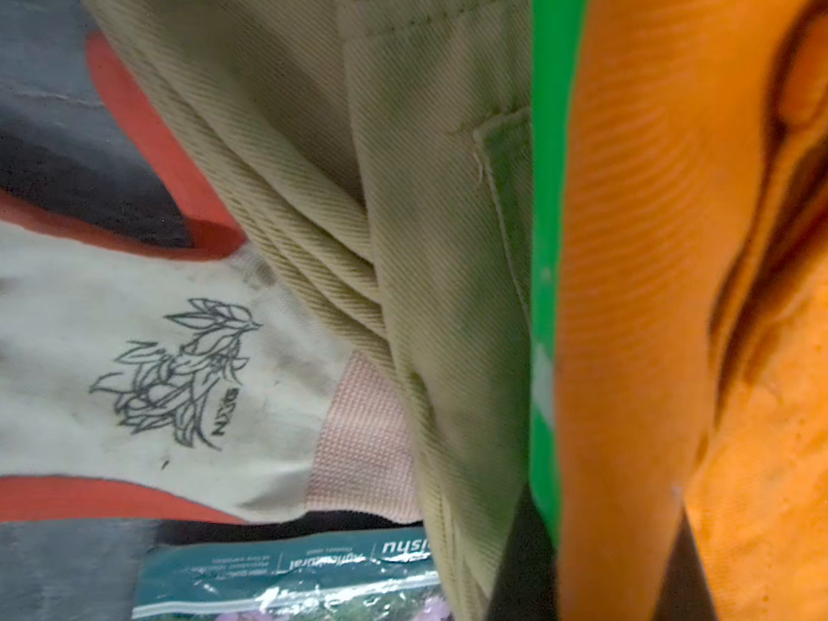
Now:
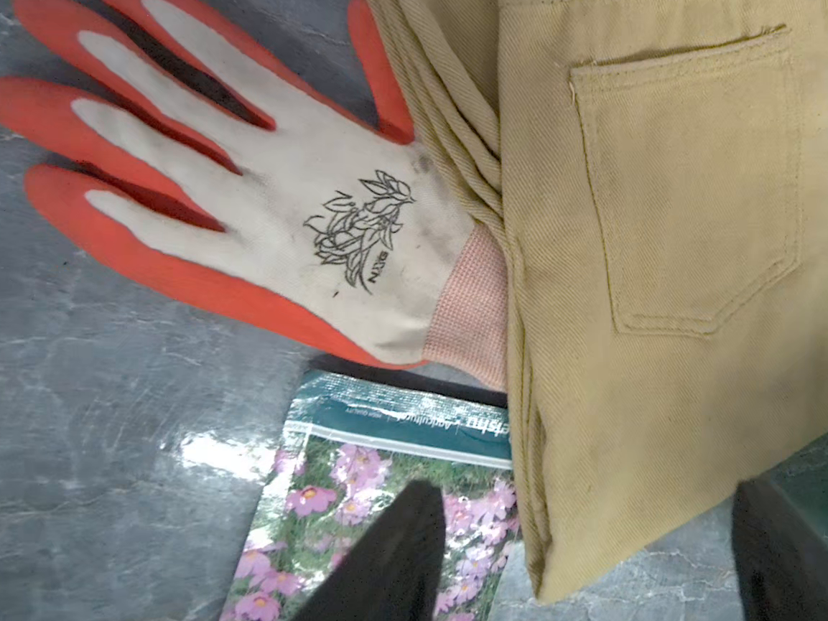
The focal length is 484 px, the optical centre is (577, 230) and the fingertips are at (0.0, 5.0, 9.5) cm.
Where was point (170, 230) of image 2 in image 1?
out of view
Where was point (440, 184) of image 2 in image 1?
[294, 299]
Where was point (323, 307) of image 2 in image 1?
[152, 478]
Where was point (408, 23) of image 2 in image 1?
[180, 96]
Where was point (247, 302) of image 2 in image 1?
[29, 500]
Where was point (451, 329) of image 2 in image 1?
[342, 469]
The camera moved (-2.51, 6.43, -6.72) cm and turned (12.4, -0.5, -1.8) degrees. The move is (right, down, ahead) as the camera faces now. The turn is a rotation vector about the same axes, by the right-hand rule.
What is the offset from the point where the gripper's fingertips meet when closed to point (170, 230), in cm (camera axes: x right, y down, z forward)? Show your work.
Same point in image 1: out of view, so can't triangulate
Depth by eye ≈ 16.4 cm
Right of the camera = (x − centre x) × depth / focal length = (170 − 577) × 16.4 / 484 = -13.8 cm
Down from the camera = (y − centre y) × depth / focal length = (230 − 230) × 16.4 / 484 = 0.0 cm
From the fingertips = (right, down, depth) − fingertips = (-13.8, 0.0, 16.4) − (0.0, 5.0, 9.5) = (-13.8, -5.0, 6.9) cm
Between the fingers? no
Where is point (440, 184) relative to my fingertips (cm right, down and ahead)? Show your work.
Same point in image 1: (294, 299)
Lens distortion: small
Without the rotation = (294, 299) rotated by (-12.4, 0.5, 1.8) degrees = (281, 401)
Parallax in y = 401 − 184 = 217 px
Pixels from centre = 401 − 230 = 171 px
Depth = (focal length × move down − pixels from centre × move ahead) / parallax = (484 × 6.43 − 171 × (-6.72)) / 217 = (3112.12 − (-1149.12)) / 217 = 4261.24 / 217 = 19.6 cm
Right of the camera = (x − centre x) × depth / focal length = (440 − 577) × 19.6 / 484 = -5.5 cm
Down from the camera = (y − centre y) × depth / focal length = (184 − 230) × 19.6 / 484 = -1.9 cm
From the fingertips = (right, down, depth) − fingertips = (-5.5, -1.9, 19.6) − (0.0, 5.0, 9.5) = (-5.5, -6.9, 10.1) cm
Between the fingers? no
